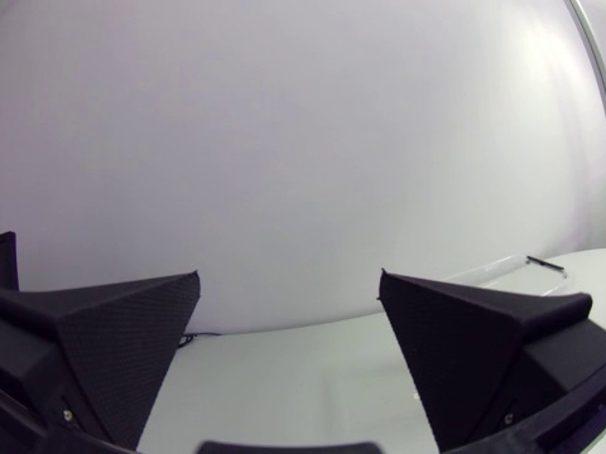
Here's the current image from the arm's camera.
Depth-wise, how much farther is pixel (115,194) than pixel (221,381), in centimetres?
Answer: I'd say 14.3 cm.
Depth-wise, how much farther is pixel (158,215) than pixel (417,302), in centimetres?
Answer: I'd say 65.2 cm.
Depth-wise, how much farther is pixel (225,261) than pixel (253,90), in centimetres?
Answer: I'd say 10.5 cm.
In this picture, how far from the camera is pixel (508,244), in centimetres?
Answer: Somewhere near 77.2 cm.
